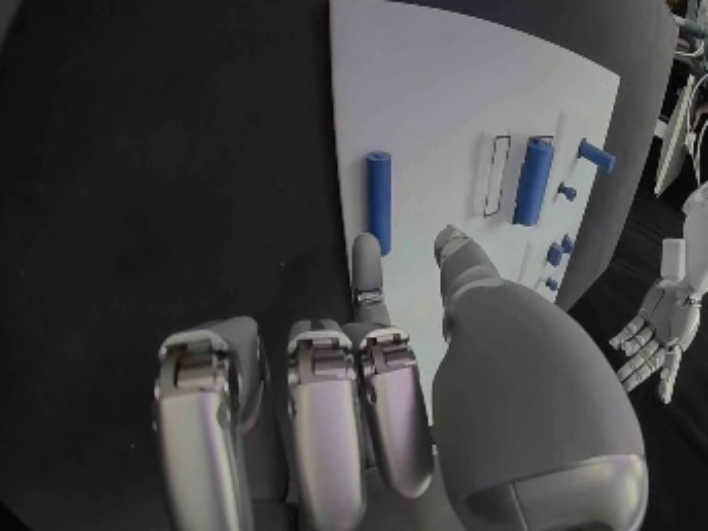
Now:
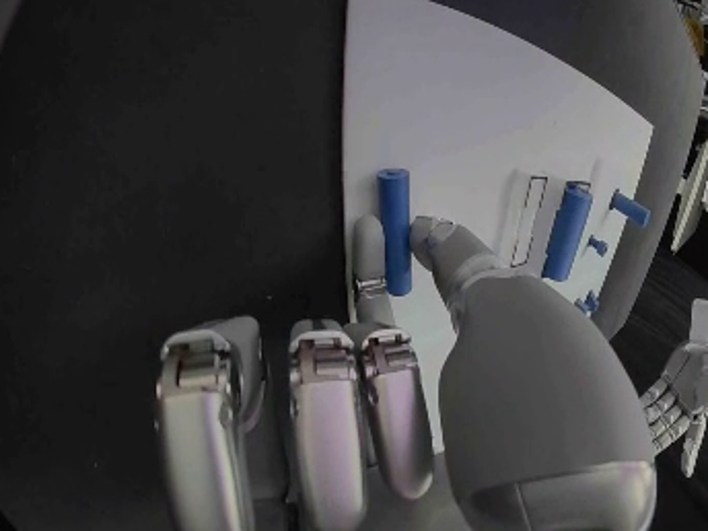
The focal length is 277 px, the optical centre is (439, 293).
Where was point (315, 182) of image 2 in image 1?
[317, 166]
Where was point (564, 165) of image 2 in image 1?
[531, 123]
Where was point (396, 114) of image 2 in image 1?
[378, 102]
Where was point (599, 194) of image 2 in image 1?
[565, 145]
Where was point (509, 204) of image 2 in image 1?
[480, 163]
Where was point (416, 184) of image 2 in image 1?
[398, 163]
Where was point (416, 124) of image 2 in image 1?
[396, 108]
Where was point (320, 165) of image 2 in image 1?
[319, 152]
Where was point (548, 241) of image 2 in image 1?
[516, 191]
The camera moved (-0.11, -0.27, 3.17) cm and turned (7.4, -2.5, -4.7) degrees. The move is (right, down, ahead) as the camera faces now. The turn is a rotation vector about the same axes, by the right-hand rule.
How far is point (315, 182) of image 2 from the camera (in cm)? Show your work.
Match in image 1: (317, 166)
Lens distortion: too large to triangulate
Depth: about 10.9 cm
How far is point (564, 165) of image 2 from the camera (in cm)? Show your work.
Match in image 1: (531, 123)
Lens distortion: too large to triangulate
Depth: about 20.0 cm
